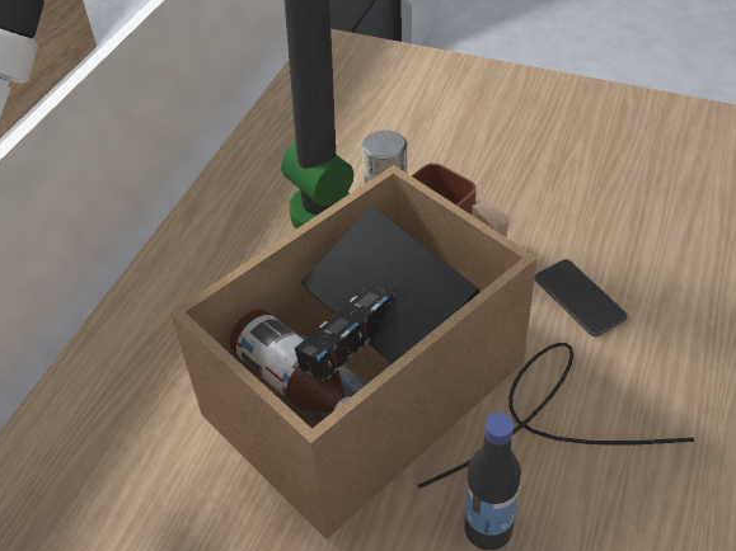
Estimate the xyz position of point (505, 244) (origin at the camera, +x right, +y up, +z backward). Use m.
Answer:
(0.177, 0.040, -1.165)

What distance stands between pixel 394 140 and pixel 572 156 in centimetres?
34.5

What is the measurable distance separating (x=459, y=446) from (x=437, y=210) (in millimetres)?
319

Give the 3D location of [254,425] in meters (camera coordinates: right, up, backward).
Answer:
(-0.135, -0.180, -1.105)

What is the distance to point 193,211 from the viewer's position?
1.554 meters

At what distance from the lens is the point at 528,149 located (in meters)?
1.628

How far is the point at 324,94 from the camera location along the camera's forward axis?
132.0 cm

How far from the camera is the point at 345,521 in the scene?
1152 mm

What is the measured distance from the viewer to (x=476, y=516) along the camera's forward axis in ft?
3.519

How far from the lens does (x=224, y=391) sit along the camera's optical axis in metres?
1.123

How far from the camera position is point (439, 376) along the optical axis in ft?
3.688

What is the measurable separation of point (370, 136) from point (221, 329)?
0.476m

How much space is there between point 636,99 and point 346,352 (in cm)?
92.3

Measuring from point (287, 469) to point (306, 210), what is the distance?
1.692 feet

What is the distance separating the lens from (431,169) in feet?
5.006

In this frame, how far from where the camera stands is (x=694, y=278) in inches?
55.17

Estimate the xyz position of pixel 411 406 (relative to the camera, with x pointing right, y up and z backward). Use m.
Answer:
(0.053, -0.160, -1.113)
